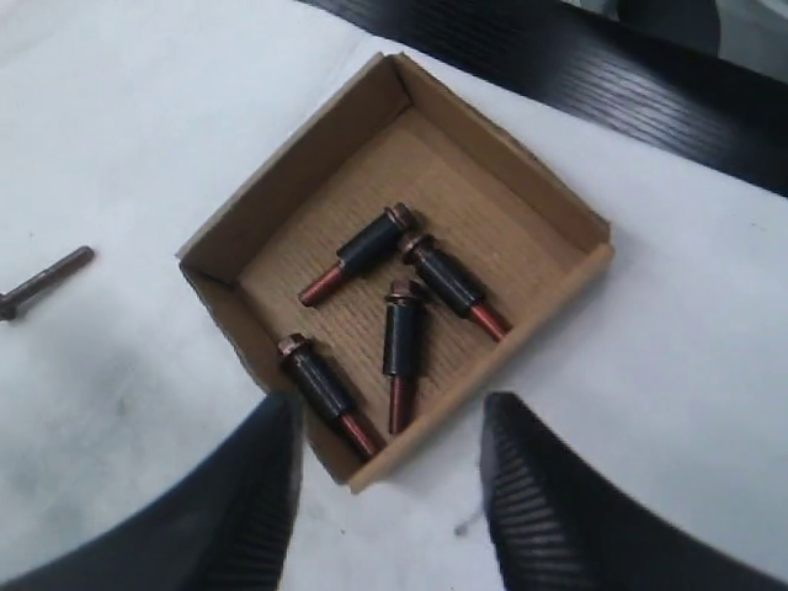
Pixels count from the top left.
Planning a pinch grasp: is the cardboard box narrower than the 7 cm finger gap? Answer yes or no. No
